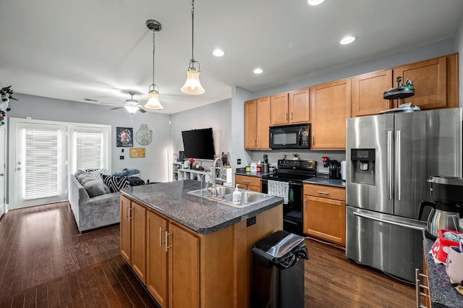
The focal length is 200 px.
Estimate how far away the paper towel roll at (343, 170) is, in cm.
302.1
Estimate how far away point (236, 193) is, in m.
1.78
